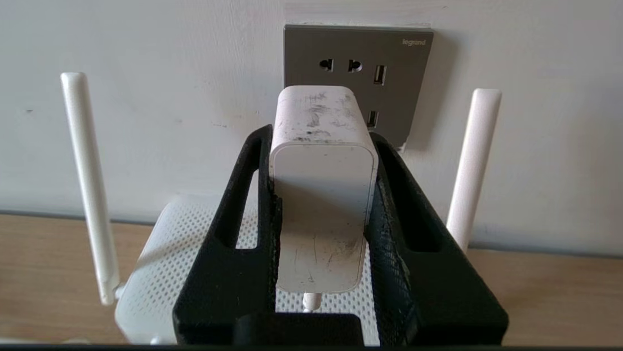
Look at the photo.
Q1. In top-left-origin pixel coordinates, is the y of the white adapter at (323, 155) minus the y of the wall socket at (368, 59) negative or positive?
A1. positive

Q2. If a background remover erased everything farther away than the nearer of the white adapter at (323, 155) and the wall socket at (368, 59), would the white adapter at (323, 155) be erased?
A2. no

